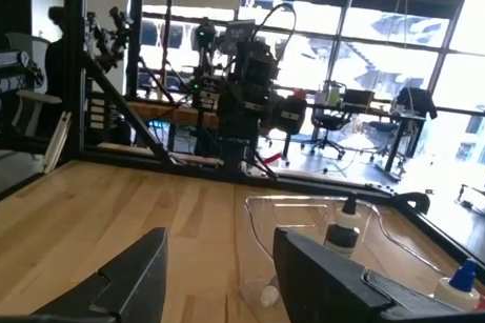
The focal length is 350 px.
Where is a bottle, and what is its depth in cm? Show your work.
Pixel: (342, 233)
Opposite edges: (336, 218), (359, 230)
Span in pixels = sqrt((359 - 336)^2 + (230 - 218)^2) = 26 px
True span: about 2.8 cm
Depth = focal length * true span / span in pixels = 350 * 2.8 / 26 = 37.7 cm
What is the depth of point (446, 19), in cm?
363.7
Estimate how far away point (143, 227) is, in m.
0.51
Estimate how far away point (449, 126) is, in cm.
369.9
